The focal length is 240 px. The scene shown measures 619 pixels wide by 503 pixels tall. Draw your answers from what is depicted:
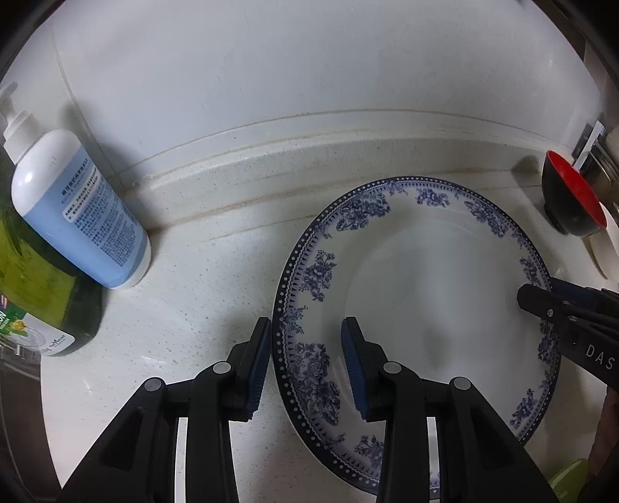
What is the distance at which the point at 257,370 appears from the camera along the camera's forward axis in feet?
0.269

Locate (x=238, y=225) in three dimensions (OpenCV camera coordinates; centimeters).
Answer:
(-4.9, -2.6, 16.4)

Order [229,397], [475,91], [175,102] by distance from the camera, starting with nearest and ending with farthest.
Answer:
[229,397]
[175,102]
[475,91]

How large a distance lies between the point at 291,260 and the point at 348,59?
0.426 feet

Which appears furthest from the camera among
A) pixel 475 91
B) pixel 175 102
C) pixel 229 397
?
pixel 475 91

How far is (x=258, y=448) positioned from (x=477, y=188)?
0.267 metres

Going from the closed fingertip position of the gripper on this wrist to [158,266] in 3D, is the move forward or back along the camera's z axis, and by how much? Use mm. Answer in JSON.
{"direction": "forward", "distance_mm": 20}

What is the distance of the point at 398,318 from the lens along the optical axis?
11.9 cm

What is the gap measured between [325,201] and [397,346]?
0.111m

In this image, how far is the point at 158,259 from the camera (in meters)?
0.153

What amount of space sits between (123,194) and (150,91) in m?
0.082

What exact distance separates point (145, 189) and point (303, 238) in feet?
0.402

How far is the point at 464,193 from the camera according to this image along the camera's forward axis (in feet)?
0.477

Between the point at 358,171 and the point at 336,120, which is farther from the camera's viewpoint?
the point at 358,171

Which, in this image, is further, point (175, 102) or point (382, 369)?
point (175, 102)

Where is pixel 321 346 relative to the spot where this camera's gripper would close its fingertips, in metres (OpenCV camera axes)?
(0.007, 0.005, -0.025)

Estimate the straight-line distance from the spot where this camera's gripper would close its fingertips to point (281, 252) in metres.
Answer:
0.048

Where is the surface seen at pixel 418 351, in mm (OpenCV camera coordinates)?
(59, 47, 110)

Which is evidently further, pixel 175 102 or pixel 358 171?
pixel 358 171

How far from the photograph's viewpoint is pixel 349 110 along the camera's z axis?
139 mm

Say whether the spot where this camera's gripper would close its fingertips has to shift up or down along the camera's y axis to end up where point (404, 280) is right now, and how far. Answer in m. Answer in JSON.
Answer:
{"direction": "up", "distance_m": 0.024}

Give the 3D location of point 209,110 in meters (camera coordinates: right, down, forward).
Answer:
(-0.060, -0.093, 0.117)

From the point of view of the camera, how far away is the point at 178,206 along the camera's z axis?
0.157 meters

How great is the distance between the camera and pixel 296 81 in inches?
4.53

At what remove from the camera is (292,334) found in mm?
105

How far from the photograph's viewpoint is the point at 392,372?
71 millimetres

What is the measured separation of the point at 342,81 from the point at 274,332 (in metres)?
0.153
